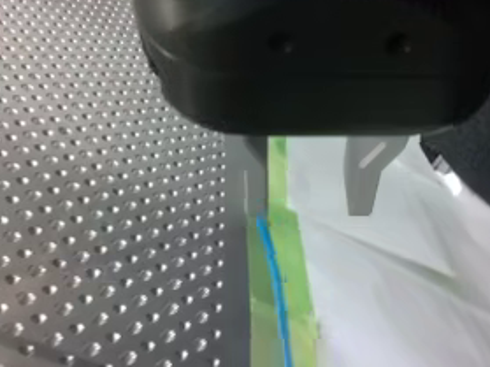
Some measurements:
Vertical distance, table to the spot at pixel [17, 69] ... 0.0 cm.
